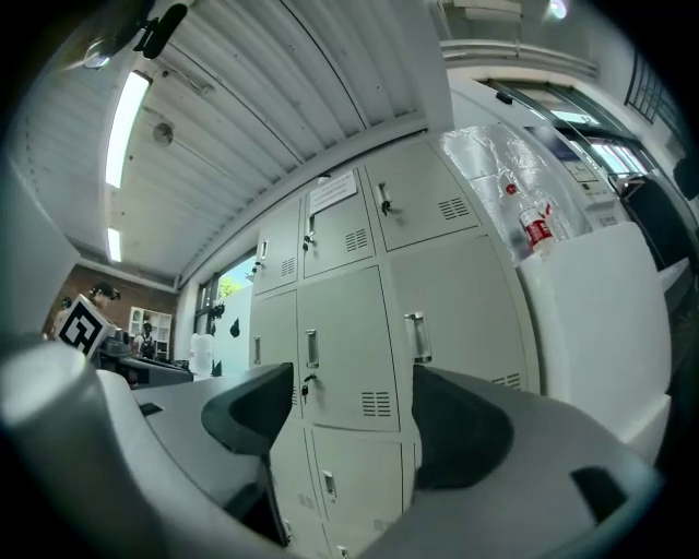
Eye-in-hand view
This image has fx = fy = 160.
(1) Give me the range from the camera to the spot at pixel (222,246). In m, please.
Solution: around 2.17 m
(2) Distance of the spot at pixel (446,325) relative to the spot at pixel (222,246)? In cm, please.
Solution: around 294 cm
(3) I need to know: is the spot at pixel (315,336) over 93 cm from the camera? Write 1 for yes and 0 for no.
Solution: 0
